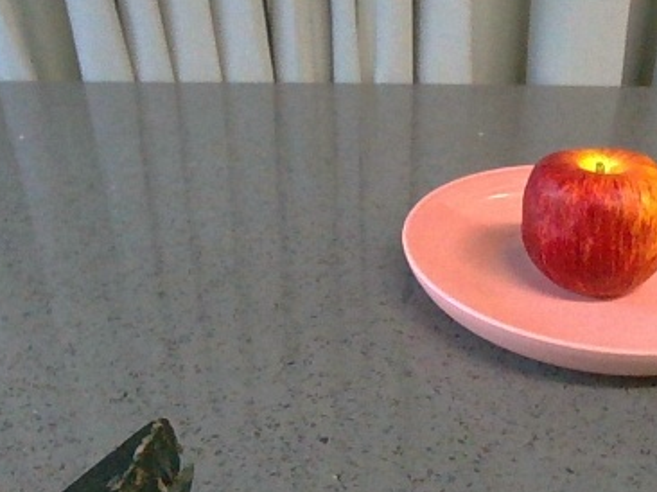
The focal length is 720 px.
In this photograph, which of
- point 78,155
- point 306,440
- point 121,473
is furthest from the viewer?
point 78,155

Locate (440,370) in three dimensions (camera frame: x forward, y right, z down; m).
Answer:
(0.302, 0.048, 0.053)

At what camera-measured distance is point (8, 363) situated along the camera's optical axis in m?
0.325

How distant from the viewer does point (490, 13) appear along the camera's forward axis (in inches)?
27.80

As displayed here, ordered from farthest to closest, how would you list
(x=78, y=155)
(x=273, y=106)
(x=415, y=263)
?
(x=273, y=106) > (x=78, y=155) > (x=415, y=263)

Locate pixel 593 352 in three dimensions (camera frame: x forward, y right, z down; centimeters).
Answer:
(26.5, 10.1, 4.1)

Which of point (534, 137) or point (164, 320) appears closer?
point (164, 320)

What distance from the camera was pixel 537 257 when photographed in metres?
0.338

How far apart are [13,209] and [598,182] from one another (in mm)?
361

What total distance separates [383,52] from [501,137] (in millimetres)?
192

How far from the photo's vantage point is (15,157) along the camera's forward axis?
56.7cm

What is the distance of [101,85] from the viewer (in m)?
0.735

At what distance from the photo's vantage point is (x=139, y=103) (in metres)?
0.678

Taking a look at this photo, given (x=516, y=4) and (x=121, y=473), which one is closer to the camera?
(x=121, y=473)

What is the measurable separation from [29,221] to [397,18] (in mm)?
397

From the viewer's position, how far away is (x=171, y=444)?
0.321 feet

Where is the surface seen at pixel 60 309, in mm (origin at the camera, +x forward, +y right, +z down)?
(364, -130, 32)

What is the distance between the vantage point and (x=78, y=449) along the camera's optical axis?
27.3cm

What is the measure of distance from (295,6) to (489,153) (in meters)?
0.268

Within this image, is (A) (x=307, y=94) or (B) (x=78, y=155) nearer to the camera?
(B) (x=78, y=155)

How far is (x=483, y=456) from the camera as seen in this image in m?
0.254

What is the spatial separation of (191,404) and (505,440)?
0.125 metres

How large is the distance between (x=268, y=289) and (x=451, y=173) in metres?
0.196
